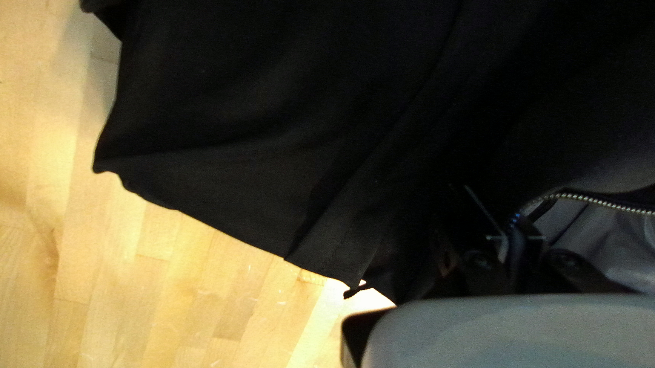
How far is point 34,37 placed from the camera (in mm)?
251

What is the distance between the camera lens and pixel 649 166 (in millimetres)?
138

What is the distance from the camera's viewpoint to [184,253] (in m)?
0.34

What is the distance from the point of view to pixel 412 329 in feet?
0.25

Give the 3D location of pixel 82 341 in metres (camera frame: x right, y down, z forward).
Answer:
(-0.229, 0.148, 0.361)

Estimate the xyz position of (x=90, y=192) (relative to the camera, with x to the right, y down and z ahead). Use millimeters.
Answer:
(-185, 7, 302)

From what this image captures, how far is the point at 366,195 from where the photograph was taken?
0.22 metres

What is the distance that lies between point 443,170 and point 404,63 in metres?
0.06

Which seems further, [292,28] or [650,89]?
[292,28]

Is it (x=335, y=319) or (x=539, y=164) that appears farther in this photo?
(x=335, y=319)

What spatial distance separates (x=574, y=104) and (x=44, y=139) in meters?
0.32

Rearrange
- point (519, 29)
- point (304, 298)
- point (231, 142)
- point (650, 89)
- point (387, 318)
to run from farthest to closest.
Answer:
point (304, 298) > point (231, 142) > point (519, 29) > point (650, 89) > point (387, 318)

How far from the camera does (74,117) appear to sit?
27.6 cm

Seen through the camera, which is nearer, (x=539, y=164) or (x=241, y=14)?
(x=539, y=164)

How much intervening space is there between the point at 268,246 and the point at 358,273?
59 mm

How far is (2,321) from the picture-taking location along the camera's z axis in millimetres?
337

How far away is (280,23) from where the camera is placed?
0.19 meters

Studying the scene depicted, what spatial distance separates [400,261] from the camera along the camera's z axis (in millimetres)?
221

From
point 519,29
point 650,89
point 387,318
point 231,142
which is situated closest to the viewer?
point 387,318

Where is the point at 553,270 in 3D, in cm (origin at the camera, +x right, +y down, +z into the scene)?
(6.3, 2.4, 11.4)

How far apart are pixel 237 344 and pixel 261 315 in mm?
43

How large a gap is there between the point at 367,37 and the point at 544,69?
7.8 cm
